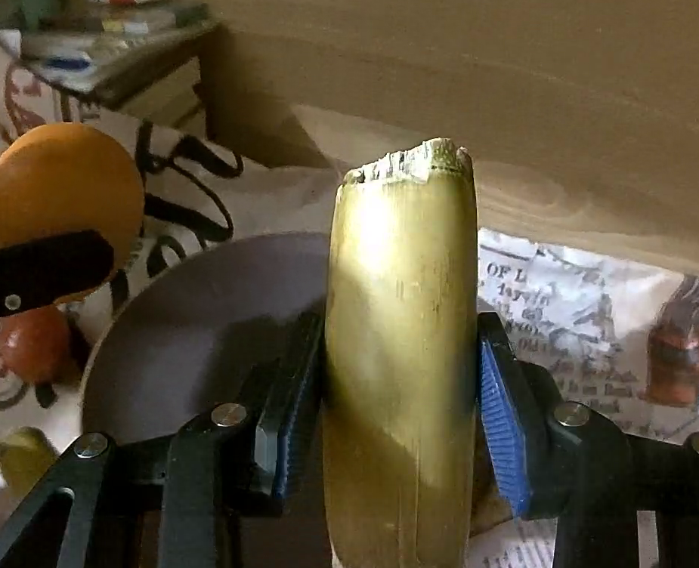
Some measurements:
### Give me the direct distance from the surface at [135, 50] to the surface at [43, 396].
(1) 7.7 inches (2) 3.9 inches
1

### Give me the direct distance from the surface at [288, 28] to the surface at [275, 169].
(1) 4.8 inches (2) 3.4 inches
2

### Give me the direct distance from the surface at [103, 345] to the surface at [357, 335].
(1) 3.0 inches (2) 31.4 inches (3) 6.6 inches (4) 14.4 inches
3

